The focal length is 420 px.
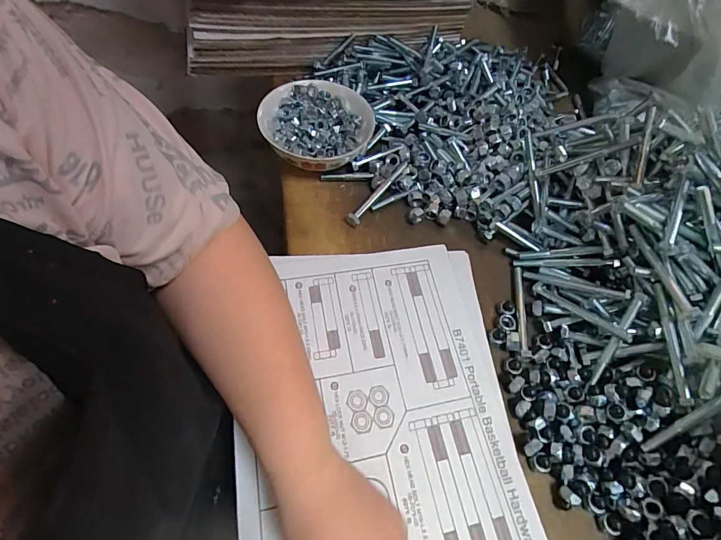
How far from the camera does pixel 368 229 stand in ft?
1.584

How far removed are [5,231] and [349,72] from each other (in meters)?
0.483

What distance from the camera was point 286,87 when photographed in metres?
0.504

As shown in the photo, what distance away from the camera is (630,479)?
0.342 m

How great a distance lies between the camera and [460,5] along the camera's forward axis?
1.939 ft

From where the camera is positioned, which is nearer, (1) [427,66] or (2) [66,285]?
(2) [66,285]

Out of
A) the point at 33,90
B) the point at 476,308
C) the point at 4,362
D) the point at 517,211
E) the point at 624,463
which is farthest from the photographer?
the point at 517,211

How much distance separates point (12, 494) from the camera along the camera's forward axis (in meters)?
0.157

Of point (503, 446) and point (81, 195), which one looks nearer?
point (81, 195)

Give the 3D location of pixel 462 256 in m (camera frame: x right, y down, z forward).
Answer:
(0.113, -0.016, 0.460)

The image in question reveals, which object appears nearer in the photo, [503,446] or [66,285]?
[66,285]

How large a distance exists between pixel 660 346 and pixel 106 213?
1.458 feet

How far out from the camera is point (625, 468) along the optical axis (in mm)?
351

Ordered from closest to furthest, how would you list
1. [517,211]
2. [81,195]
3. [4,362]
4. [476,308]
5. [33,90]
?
1. [4,362]
2. [33,90]
3. [81,195]
4. [476,308]
5. [517,211]

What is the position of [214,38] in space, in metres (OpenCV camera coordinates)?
(-0.186, -0.297, 0.532)

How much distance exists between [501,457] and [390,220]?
0.265 meters

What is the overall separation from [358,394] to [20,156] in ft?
0.953

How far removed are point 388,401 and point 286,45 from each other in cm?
47.4

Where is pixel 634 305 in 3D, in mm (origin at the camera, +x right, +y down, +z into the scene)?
(252, 32, 381)

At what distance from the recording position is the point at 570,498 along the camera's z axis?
0.347m

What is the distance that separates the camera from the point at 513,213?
48.1cm

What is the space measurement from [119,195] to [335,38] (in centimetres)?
45.6

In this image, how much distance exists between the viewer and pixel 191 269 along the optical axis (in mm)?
279
